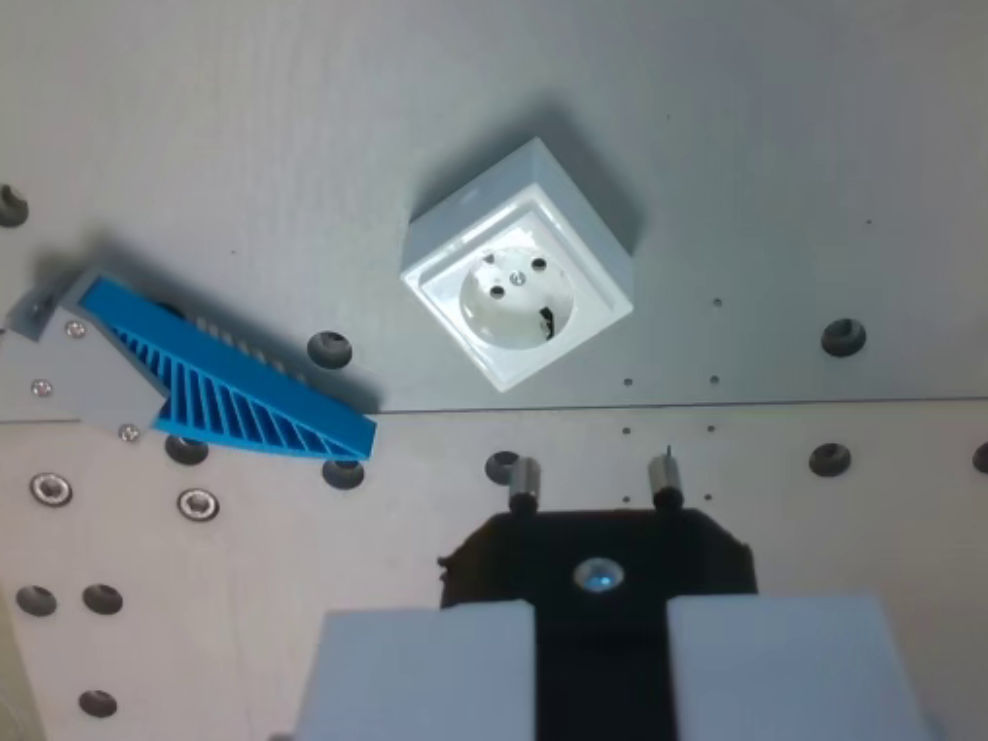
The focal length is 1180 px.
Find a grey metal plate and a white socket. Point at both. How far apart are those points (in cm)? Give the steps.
Grey metal plate: pixel (232, 49), depth ~ 42.1 cm
White socket: pixel (518, 267), depth ~ 42.6 cm
Difference in the image plane ~ 12.7 cm
Depth difference = 42.6 - 42.1 = 0.5 cm
Distance = sqrt(difference in the image plane**2 + depth difference**2) = sqrt(12.7**2 + 0.5**2) = 12.7 cm
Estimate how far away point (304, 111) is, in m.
0.432
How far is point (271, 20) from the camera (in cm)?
41.6
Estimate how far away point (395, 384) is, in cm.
48.9
